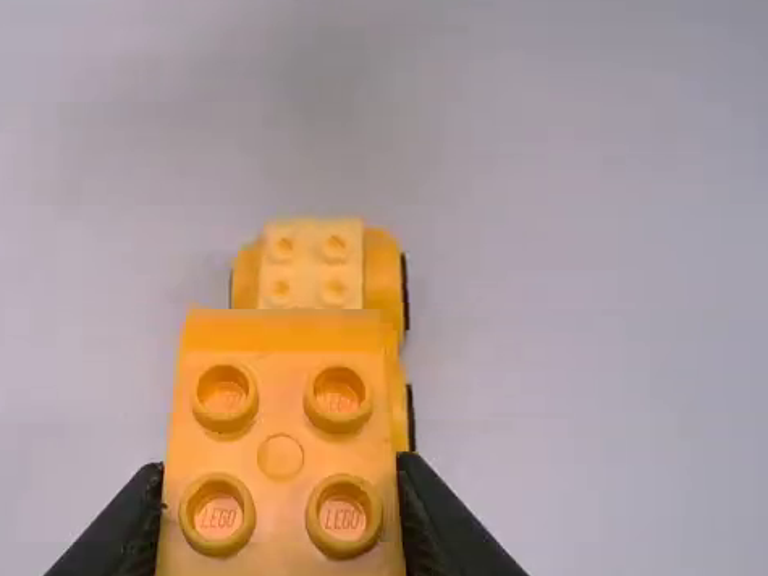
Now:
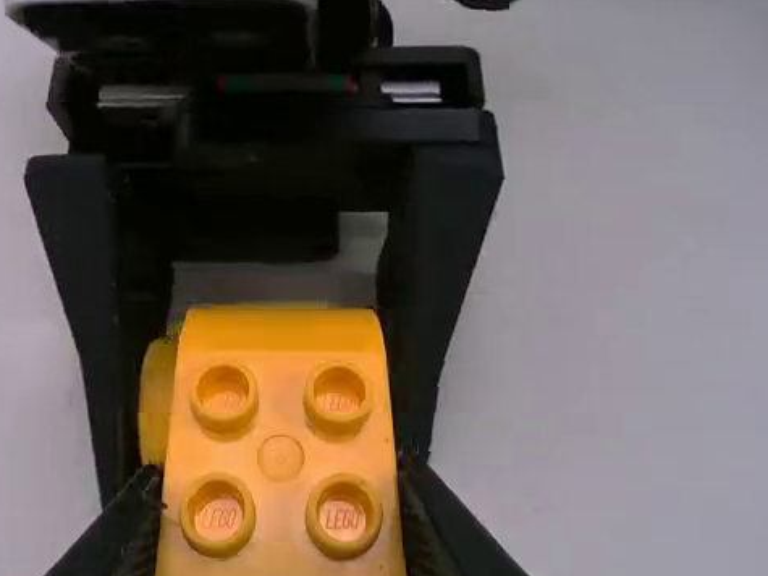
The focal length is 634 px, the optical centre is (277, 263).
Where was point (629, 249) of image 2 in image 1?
[613, 171]
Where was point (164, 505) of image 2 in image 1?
on the gripper
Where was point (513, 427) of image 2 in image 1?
[497, 312]
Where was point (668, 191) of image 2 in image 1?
[656, 118]
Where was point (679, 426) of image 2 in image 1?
[630, 308]
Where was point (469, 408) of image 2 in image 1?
[465, 299]
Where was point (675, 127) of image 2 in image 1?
[674, 58]
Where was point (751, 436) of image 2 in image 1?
[686, 314]
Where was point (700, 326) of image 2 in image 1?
[663, 231]
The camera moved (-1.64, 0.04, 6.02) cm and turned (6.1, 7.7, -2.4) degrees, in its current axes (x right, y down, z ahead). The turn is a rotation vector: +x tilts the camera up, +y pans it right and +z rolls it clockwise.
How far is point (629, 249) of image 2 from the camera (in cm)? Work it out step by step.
Same point in image 1: (613, 171)
Lens distortion: small
With the camera's turn undone = (613, 171) rotated by (-6.1, -7.7, 2.4) degrees = (510, 254)
Parallax in x = 510 - 629 = -119 px
Pixels from centre = 510 - 277 = 233 px
Depth = (focal length · move right - pixels from centre · move ahead) / parallax = (634 · (-1.64) - 233 · 6.02) / (-119) = (-1039.76 - 1402.66) / (-119) = -2442.42 / (-119) = 20.5 cm
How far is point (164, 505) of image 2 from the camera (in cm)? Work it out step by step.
Same point in image 1: it moves with the camera, so can't triangulate
Estimated depth ≈ 8.4 cm
